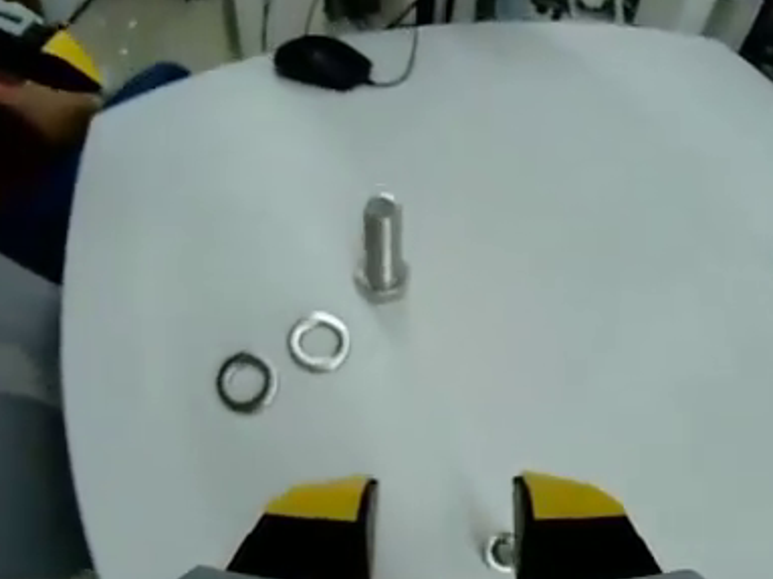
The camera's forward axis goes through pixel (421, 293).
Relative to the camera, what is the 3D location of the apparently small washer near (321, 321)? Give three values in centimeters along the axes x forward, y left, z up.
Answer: [24.4, 6.3, -1.8]
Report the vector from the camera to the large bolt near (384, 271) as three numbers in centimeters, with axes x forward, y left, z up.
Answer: [23.7, 2.5, 1.1]
